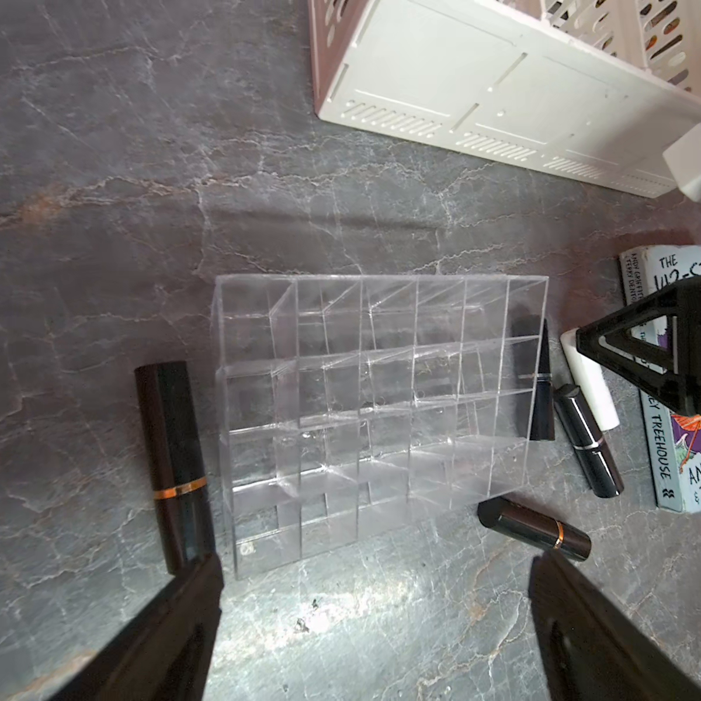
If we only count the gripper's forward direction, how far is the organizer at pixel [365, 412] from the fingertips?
4.4 in.

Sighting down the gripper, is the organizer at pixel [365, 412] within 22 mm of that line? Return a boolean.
False

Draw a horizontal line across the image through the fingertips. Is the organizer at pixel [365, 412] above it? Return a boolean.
True.

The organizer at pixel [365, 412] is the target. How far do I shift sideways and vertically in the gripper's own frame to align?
0.2 in to the left and 1.5 in down.

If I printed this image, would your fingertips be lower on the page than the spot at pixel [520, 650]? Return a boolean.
False.

